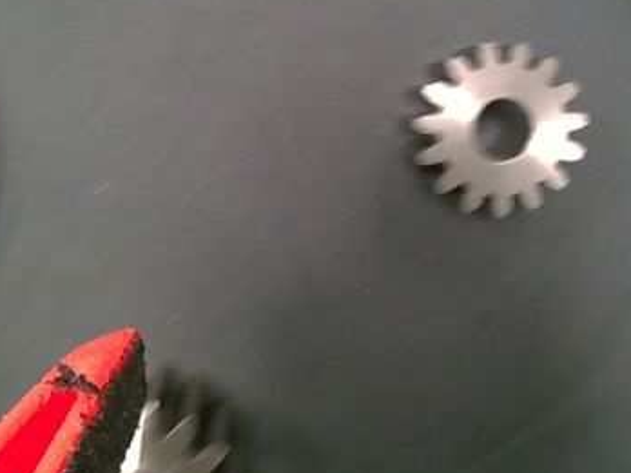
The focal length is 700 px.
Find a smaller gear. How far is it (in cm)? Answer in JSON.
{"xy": [497, 78], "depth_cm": 18.9}
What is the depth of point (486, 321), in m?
0.205
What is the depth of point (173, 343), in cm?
19.2
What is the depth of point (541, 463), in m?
0.209
